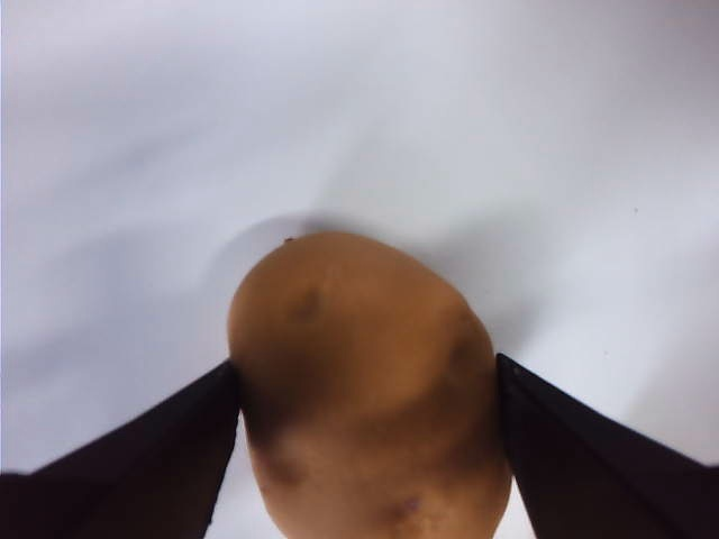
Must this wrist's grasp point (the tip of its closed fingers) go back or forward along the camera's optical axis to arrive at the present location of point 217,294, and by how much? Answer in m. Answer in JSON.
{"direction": "forward", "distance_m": 0.037}

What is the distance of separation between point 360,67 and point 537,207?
3.17 inches

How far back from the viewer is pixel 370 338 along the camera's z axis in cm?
10.9

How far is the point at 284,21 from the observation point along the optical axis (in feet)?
0.581

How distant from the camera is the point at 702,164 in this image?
7.64 inches

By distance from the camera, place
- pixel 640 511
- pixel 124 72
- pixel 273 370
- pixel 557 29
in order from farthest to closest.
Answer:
1. pixel 557 29
2. pixel 124 72
3. pixel 273 370
4. pixel 640 511

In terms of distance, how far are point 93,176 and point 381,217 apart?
0.095 metres

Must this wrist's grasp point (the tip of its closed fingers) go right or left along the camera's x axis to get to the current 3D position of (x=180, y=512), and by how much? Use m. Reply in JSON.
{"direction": "left", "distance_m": 0.034}

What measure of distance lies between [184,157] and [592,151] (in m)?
0.145

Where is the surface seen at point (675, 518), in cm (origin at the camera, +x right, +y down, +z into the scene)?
(3.9, 3.1, 6.5)

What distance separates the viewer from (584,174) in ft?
0.618

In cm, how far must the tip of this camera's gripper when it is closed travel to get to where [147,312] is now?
8.0

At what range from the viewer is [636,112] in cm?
19.1

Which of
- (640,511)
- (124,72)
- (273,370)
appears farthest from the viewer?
(124,72)

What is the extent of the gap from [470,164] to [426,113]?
0.024 metres

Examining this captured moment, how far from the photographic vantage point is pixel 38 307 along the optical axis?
0.529 ft

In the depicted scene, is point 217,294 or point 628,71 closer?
point 217,294

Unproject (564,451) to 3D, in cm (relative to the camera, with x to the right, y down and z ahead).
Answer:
(3.5, 3.3, 9.2)

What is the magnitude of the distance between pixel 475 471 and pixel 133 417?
0.111 metres

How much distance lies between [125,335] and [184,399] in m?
0.073

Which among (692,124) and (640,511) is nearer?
(640,511)

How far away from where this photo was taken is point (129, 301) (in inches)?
6.51

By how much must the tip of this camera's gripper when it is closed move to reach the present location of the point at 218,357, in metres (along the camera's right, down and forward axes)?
(-0.049, 0.002, 0.036)

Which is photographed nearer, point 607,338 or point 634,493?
point 634,493

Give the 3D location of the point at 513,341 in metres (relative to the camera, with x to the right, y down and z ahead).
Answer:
(0.052, 0.026, 0.181)

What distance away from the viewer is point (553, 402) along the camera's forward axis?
0.102m

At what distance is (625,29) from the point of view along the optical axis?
0.192 m
